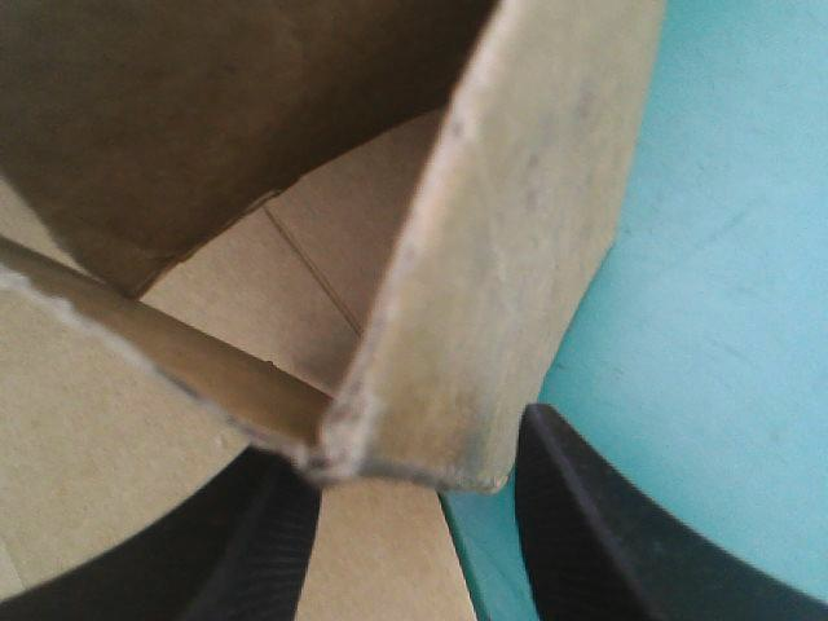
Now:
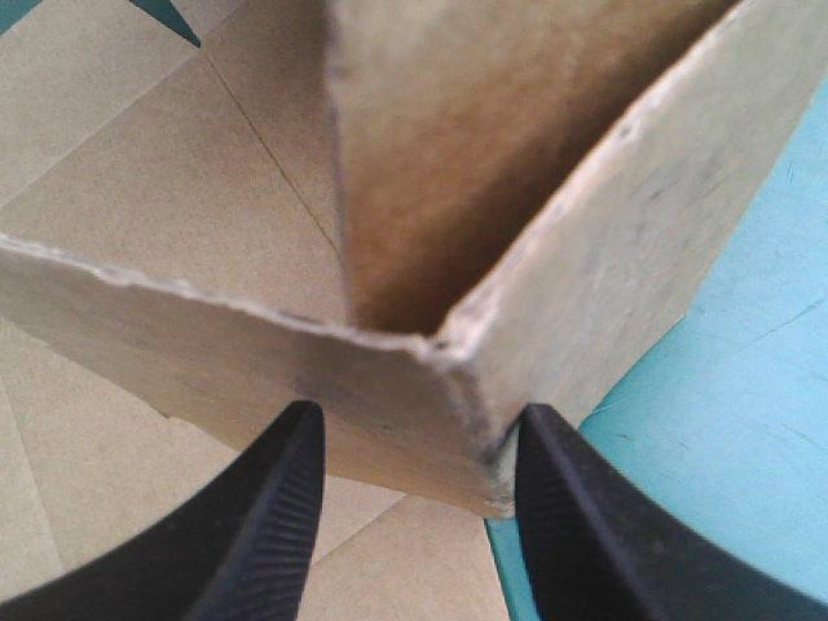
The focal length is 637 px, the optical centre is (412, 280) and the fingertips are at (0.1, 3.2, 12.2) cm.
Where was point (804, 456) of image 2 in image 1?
[732, 370]
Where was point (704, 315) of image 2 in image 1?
[633, 236]
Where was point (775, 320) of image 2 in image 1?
[702, 236]
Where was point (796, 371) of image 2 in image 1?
[722, 286]
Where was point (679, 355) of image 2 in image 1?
[616, 281]
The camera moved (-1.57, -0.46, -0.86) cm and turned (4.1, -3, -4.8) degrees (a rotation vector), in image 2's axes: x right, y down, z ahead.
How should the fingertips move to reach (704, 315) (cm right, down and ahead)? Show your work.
Match in image 1: (633, 236)
Lens distortion: small
Corrected for the turn = (633, 236) rotated by (-4.1, 3, 4.8) degrees = (672, 302)
Parallax in x = 672 - 704 = -32 px
Pixels from centre = 672 - 412 = 260 px
Depth = (focal length * move right - pixels from centre * move ahead) / parallax = (637 * (-1.57) - 260 * (-0.86)) / (-32) = (-1000.09 - (-223.6)) / (-32) = -776.49 / (-32) = 24.3 cm
Right of the camera = (x - centre x) * depth / focal length = (704 - 412) * 24.3 / 637 = 11.1 cm
Down from the camera = (y - centre y) * depth / focal length = (315 - 280) * 24.3 / 637 = 1.3 cm
Offset = (right, down, depth) - fingertips = (11.1, 1.3, 24.3) - (0.1, 3.2, 12.2) = (11.0, -1.9, 12.1) cm
Between the fingers? no
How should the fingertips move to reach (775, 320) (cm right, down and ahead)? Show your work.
Match in image 1: (702, 236)
Lens distortion: small
Corrected for the turn = (702, 236) rotated by (-4.1, 3, 4.8) degrees = (744, 307)
Parallax in x = 744 - 775 = -31 px
Pixels from centre = 744 - 412 = 332 px
Depth = (focal length * move right - pixels from centre * move ahead) / parallax = (637 * (-1.57) - 332 * (-0.86)) / (-31) = (-1000.09 - (-285.52)) / (-31) = -714.57 / (-31) = 23.1 cm
Right of the camera: about 13.0 cm
Down from the camera: about 1.4 cm
Offset = (right, down, depth) - fingertips = (13.0, 1.4, 23.1) - (0.1, 3.2, 12.2) = (12.9, -1.8, 10.9) cm
Between the fingers? no
